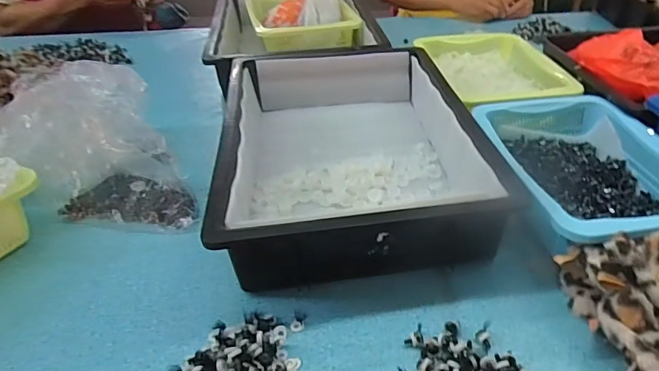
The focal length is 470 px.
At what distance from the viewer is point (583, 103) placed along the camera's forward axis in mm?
623

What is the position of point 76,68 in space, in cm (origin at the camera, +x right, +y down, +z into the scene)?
(-33.2, -15.5, 67.6)

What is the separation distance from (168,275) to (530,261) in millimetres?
390

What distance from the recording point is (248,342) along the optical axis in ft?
1.40

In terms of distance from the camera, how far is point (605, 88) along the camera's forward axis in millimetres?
632

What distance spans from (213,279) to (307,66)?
0.41 m

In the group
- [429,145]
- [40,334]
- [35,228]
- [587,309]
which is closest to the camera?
[587,309]

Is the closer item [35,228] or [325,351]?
[325,351]

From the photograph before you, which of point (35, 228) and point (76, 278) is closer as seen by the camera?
point (76, 278)

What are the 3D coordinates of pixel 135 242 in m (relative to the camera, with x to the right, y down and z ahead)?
(-0.219, 0.067, 0.569)

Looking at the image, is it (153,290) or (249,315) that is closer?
(249,315)

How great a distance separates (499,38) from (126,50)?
78.6 cm

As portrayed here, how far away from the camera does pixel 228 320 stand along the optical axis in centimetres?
45.4

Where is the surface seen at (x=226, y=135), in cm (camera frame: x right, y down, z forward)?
(-12.1, -5.9, 58.7)

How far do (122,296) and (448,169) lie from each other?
41.3 cm

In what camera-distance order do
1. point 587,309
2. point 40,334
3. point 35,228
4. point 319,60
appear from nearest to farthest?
1. point 587,309
2. point 40,334
3. point 35,228
4. point 319,60

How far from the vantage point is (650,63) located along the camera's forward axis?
61.4cm

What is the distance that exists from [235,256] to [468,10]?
37.82 inches

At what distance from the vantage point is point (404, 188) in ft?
1.95

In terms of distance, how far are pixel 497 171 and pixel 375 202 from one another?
0.15 m

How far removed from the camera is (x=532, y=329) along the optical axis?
0.42 meters

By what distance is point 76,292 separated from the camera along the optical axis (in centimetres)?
51.5

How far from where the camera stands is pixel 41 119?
582mm
